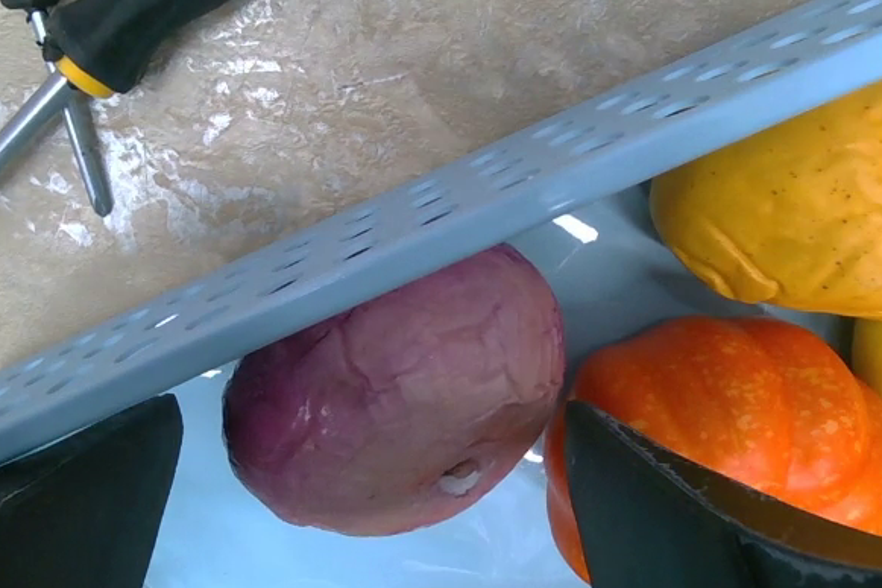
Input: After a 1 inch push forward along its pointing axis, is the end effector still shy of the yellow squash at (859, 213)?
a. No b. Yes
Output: a
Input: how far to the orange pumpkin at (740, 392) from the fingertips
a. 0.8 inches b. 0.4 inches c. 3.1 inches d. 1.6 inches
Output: c
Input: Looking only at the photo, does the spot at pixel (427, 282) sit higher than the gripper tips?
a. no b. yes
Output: b
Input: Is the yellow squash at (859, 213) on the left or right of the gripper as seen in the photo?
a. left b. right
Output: b
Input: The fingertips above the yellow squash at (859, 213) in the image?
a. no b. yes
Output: a
